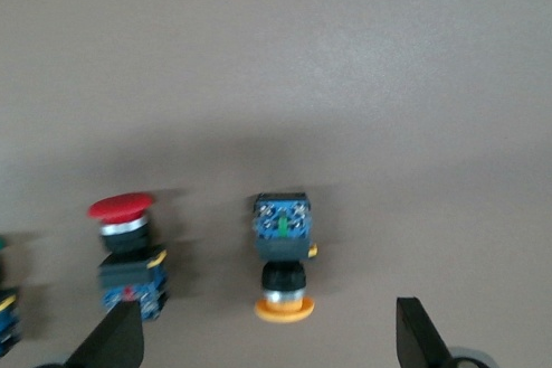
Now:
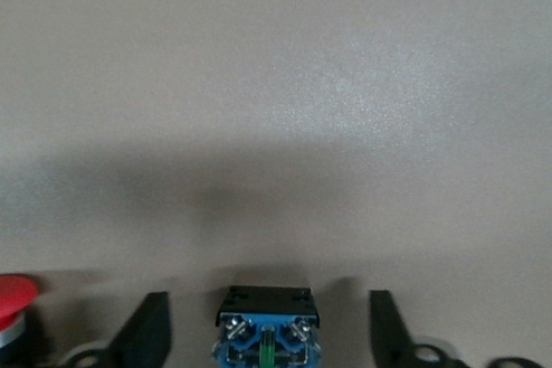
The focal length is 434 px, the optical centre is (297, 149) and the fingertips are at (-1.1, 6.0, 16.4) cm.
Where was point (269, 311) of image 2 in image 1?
[283, 199]
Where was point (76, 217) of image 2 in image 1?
[169, 159]
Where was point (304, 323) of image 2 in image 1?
[302, 206]
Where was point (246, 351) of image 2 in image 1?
[271, 222]
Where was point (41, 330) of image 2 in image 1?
[154, 223]
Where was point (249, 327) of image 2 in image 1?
[272, 209]
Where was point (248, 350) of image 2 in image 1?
[272, 221]
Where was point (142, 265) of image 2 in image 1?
[208, 184]
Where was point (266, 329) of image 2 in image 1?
[281, 210]
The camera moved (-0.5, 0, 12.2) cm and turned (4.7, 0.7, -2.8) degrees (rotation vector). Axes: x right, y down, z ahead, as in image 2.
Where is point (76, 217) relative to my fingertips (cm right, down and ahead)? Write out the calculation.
Same point in image 1: (169, 159)
Lens distortion: small
Corrected for the turn = (169, 159) rotated by (-4.7, -0.7, 2.8) degrees = (161, 188)
Shift in x = 161 - 76 = 85 px
Pixels from centre = 161 - 297 = -136 px
Depth = (focal length * move right - pixels from centre * move ahead) / shift = (434 * (-0.5) - (-136) * 12.2) / 85 = (-217 - (-1659.2)) / 85 = 1442.2 / 85 = 17.0 cm
Right of the camera = (x - centre x) * depth / focal length = (76 - 297) * 17.0 / 434 = -8.7 cm
Down from the camera = (y - centre y) * depth / focal length = (217 - 149) * 17.0 / 434 = 2.7 cm
From the fingertips = (right, down, depth) - fingertips = (-8.7, 2.7, 17.0) - (-1.1, 6.0, 16.4) = (-7.6, -3.3, 0.6) cm
Between the fingers? no
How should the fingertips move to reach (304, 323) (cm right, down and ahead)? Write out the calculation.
Same point in image 1: (302, 206)
Lens distortion: small
Corrected for the turn = (302, 206) rotated by (-4.7, -0.7, 2.8) degrees = (293, 243)
Shift in y = 243 - 323 = -80 px
Pixels from centre = 243 - 149 = 94 px
Depth = (focal length * move down - pixels from centre * move ahead) / shift = (434 * 0 - 94 * 12.2) / (-80) = (0 - 1146.8) / (-80) = -1146.8 / (-80) = 14.3 cm
Right of the camera = (x - centre x) * depth / focal length = (304 - 297) * 14.3 / 434 = 0.2 cm
Down from the camera = (y - centre y) * depth / focal length = (323 - 149) * 14.3 / 434 = 5.7 cm
From the fingertips = (right, down, depth) - fingertips = (0.2, 5.7, 14.3) - (-1.1, 6.0, 16.4) = (1.3, -0.3, -2.1) cm
Between the fingers? yes
